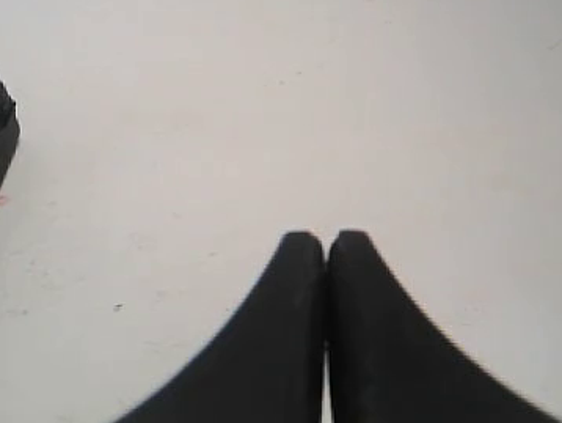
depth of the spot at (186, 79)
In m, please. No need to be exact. 0.51 meters.
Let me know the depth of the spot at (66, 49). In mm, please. 566 millimeters.
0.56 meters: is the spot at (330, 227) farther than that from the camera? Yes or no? No.
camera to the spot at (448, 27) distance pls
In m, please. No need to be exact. 0.51 meters.
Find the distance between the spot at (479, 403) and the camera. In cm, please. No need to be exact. 7 centimeters.
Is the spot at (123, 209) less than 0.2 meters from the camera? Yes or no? No.
